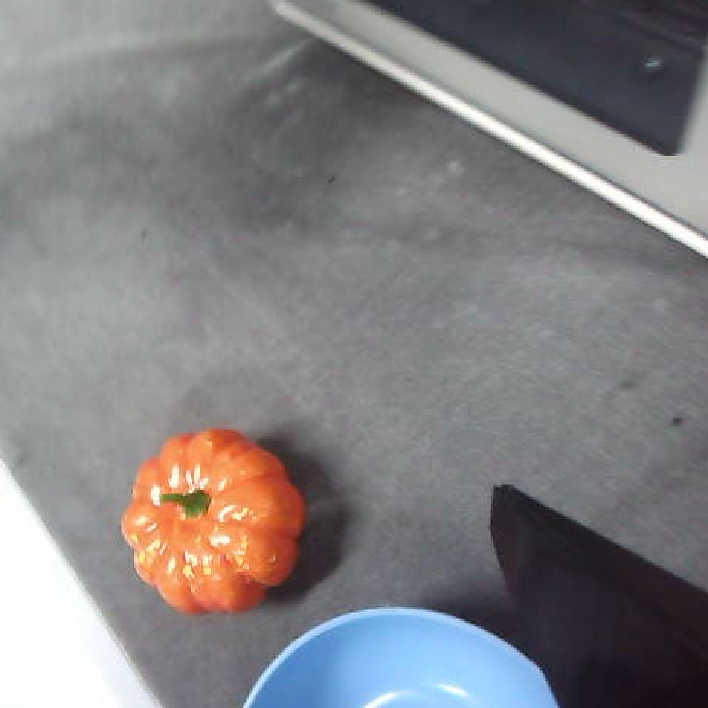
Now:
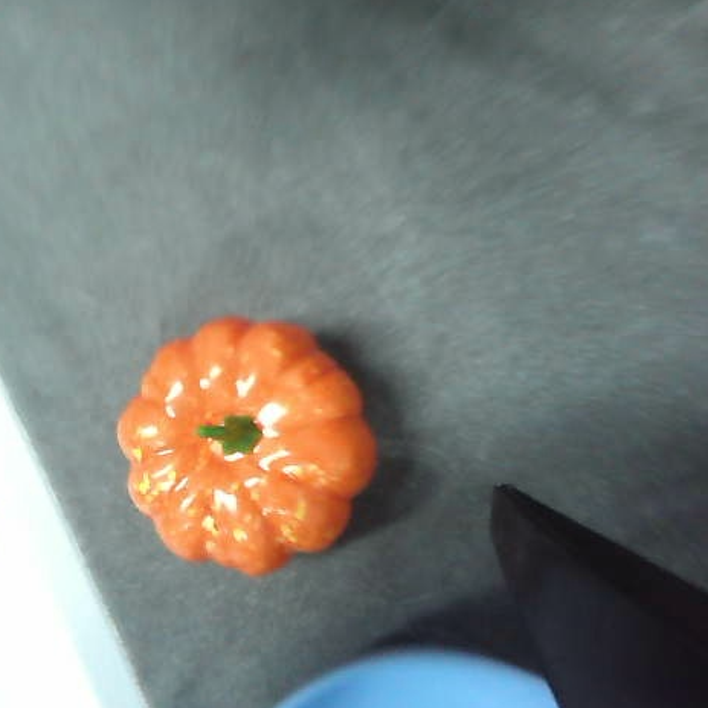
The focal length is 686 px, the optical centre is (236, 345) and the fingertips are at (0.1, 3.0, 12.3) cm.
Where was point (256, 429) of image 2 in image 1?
[204, 494]
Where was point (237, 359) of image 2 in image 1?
[186, 455]
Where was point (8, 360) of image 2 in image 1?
[54, 521]
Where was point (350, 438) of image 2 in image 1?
[270, 486]
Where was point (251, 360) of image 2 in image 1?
[195, 453]
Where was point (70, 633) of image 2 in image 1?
out of view
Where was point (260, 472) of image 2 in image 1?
[213, 524]
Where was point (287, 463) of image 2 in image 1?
[230, 513]
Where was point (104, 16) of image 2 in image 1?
[85, 278]
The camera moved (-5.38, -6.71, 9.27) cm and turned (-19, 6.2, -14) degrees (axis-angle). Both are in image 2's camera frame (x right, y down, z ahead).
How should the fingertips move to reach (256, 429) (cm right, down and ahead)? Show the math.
Match in image 1: (204, 494)
Lens distortion: small
Without the rotation = (204, 494) rotated by (19, -6.2, 14) degrees = (123, 245)
Shift in y = 245 - 429 = -184 px
Pixels from centre = 245 - 345 = -100 px
Depth = (focal length · move down - pixels from centre · move ahead) / shift = (686 · (-6.71) - (-100) · 9.27) / (-184) = (-4603.06 - (-927)) / (-184) = -3676.06 / (-184) = 20.0 cm
Right of the camera = (x - centre x) · depth / focal length = (256 - 236) · 20.0 / 686 = 0.6 cm
Down from the camera = (y - centre y) · depth / focal length = (429 - 345) · 20.0 / 686 = 2.4 cm
From the fingertips = (right, down, depth) - fingertips = (0.6, 2.4, 20.0) - (0.1, 3.0, 12.3) = (0.5, -0.6, 7.7) cm
Between the fingers? no
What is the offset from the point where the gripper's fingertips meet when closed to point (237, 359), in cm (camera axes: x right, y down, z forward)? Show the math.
Match in image 1: (186, 455)
Lens distortion: small
Without the rotation = (186, 455) rotated by (19, -6.2, 14) degrees = (113, 202)
Shift in y = 202 - 359 = -157 px
Pixels from centre = 202 - 345 = -143 px
Depth = (focal length · move down - pixels from centre · move ahead) / shift = (686 · (-6.71) - (-143) · 9.27) / (-157) = (-4603.06 - (-1325.61)) / (-157) = -3277.45 / (-157) = 20.9 cm
Right of the camera = (x - centre x) · depth / focal length = (237 - 236) · 20.9 / 686 = 0.0 cm
Down from the camera = (y - centre y) · depth / focal length = (359 - 345) · 20.9 / 686 = 0.4 cm
From the fingertips = (right, down, depth) - fingertips = (0.0, 0.4, 20.9) - (0.1, 3.0, 12.3) = (-0.1, -2.6, 8.6) cm
Between the fingers? no
